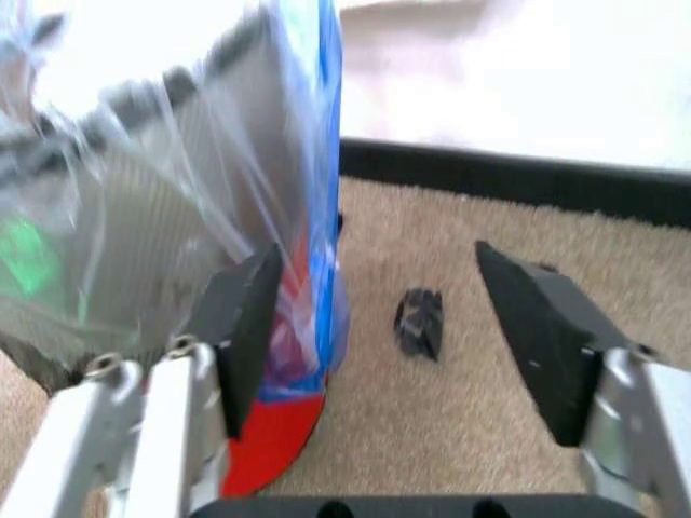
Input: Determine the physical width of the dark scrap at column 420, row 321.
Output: 0.05 m
